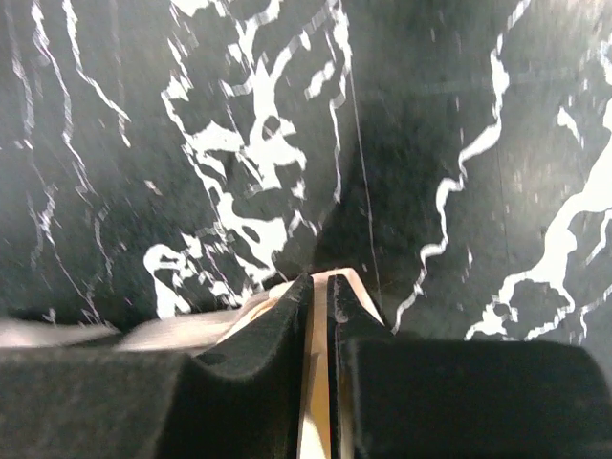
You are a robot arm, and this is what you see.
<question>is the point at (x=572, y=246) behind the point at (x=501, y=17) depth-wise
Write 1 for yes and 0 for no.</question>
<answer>1</answer>
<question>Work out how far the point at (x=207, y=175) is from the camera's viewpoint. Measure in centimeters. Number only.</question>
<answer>15.2</answer>
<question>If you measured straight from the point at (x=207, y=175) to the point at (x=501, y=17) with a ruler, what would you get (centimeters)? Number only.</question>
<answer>10.4</answer>
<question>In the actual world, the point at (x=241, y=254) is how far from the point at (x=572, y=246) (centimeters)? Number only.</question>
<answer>11.6</answer>
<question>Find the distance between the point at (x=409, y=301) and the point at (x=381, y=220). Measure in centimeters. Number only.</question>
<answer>3.5</answer>
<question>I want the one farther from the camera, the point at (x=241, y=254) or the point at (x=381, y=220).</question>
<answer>point at (x=241, y=254)</answer>
